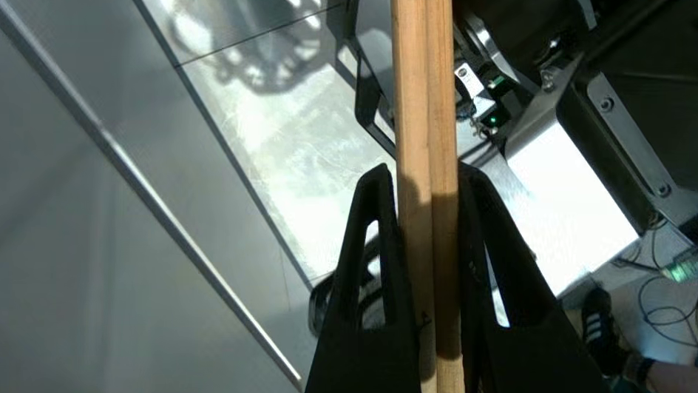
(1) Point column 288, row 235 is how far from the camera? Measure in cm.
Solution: 116 centimeters.
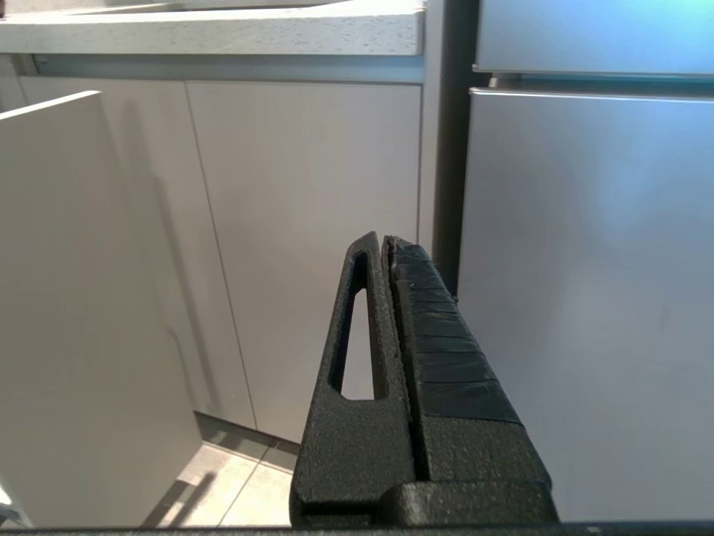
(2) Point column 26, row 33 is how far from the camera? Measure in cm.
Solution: 65 centimeters.
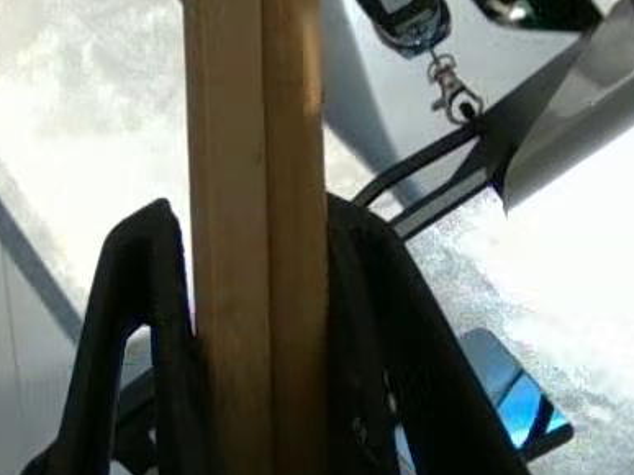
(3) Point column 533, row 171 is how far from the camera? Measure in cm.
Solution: 32 centimeters.
